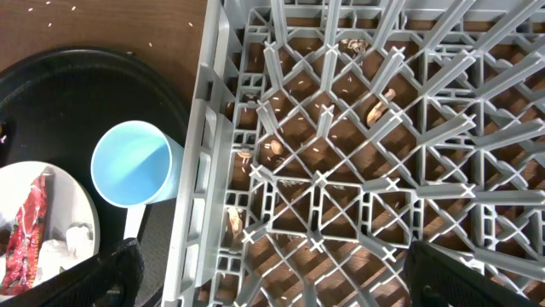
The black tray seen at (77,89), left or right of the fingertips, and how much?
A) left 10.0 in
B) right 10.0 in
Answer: A
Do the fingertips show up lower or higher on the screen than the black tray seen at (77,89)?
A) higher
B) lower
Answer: B
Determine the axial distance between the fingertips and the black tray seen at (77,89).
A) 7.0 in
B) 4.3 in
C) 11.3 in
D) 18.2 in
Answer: C
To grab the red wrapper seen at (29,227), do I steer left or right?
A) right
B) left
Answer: B
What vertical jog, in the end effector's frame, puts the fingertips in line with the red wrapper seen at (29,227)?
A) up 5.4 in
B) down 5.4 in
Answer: B
